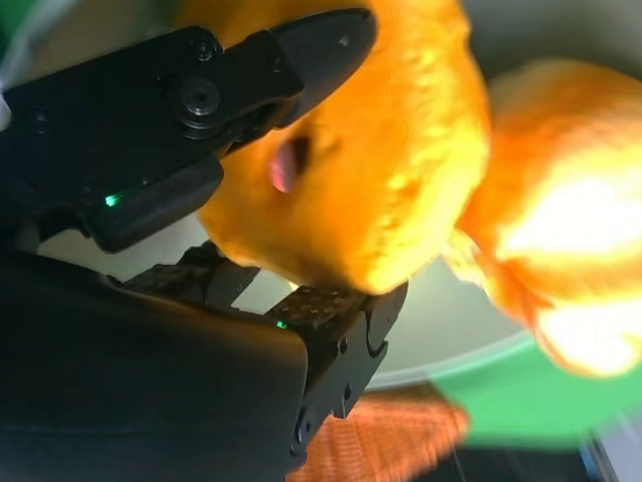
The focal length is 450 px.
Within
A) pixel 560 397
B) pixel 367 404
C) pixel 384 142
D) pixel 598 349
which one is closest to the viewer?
pixel 384 142

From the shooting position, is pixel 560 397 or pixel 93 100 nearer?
pixel 93 100

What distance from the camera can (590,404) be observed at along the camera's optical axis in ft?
1.594

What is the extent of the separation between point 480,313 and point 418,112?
0.138 meters

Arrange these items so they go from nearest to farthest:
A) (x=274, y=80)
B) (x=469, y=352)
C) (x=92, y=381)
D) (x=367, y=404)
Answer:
1. (x=92, y=381)
2. (x=274, y=80)
3. (x=469, y=352)
4. (x=367, y=404)

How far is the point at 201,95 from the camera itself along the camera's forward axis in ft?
0.242

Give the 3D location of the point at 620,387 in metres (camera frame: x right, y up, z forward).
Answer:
(0.301, -0.147, 0.456)

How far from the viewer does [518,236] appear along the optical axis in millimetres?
128

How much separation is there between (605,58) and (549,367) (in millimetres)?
358

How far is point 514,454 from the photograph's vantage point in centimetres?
90.9

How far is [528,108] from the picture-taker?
0.120m

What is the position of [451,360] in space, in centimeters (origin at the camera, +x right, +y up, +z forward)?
(6.3, -5.8, 22.1)

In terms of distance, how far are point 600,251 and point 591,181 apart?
20 mm

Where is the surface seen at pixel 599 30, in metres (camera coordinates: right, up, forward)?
(0.078, 0.059, 0.124)

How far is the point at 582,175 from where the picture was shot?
0.370 ft

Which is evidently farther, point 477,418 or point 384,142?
point 477,418

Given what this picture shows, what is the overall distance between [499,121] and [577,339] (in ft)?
0.246

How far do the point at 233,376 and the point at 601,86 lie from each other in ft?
0.375

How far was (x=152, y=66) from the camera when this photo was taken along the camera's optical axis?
0.237 ft

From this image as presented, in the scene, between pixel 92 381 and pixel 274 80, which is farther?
pixel 274 80

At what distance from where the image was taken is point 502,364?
406 millimetres

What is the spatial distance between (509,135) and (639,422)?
2.504 metres

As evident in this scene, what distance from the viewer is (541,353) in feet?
1.295
